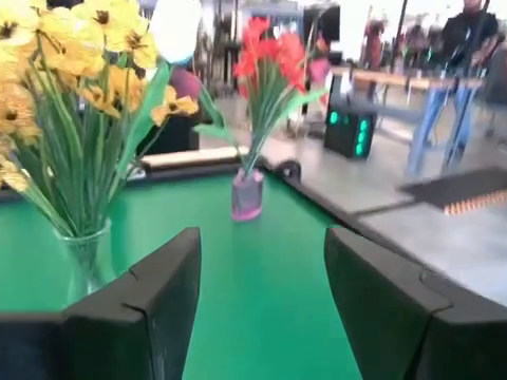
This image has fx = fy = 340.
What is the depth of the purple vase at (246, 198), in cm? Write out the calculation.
Physical size ≈ 8.0 cm
Edge pixels: (245, 219), (248, 175)
Size in pixels = √((248 − 245)² + (219 − 175)²) = 44 px
Depth = focal length × physical size / size in pixels = 340 × 8.0 / 44 = 61.8 cm
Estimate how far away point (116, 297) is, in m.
0.064
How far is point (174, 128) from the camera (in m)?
2.625
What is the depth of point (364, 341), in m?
0.082
